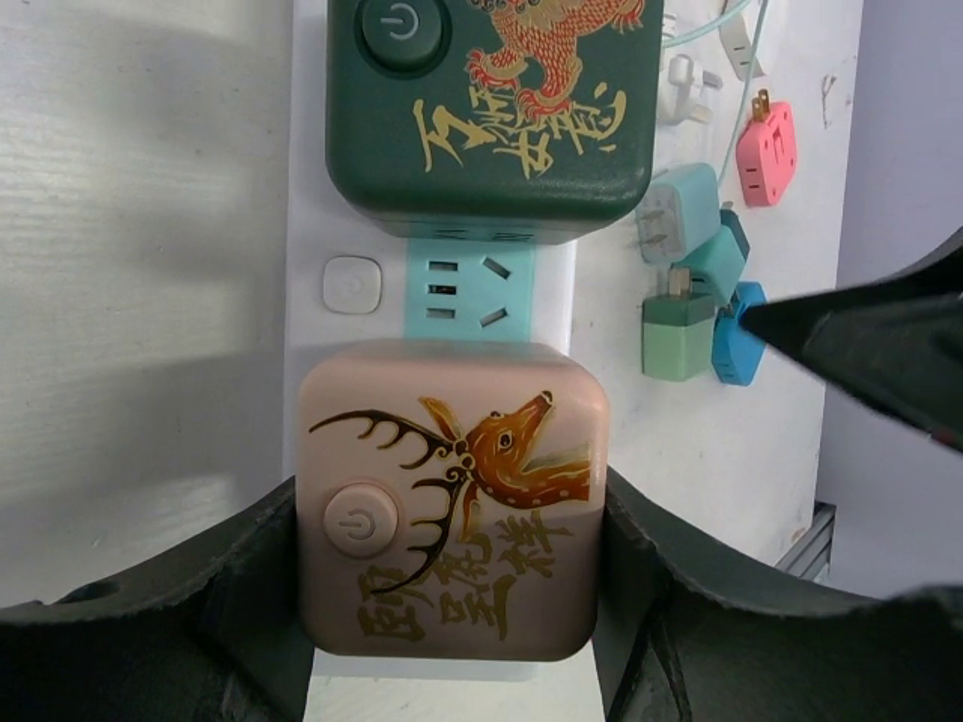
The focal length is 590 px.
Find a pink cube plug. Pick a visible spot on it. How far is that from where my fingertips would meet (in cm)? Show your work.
Where the fingertips would meet: at (458, 463), depth ~ 14.8 cm
Pink cube plug: at (452, 453), depth ~ 9.9 cm
Ahead = object depth - fingertip depth = 9.9 - 14.8 = -4.9 cm
Right of the fingertips ~ 0.2 cm
Down from the fingertips ~ -1.0 cm
Total distance = sqrt(ahead**2 + right**2 + down**2) = sqrt((-4.9)**2 + 0.2**2 + (-1.0)**2) = 5.0 cm
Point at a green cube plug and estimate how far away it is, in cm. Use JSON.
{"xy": [495, 107], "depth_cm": 9.6}
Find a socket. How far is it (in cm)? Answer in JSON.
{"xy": [309, 316], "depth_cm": 14.8}
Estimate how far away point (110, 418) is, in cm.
14.6
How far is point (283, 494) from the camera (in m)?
0.113
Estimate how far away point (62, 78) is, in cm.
13.1
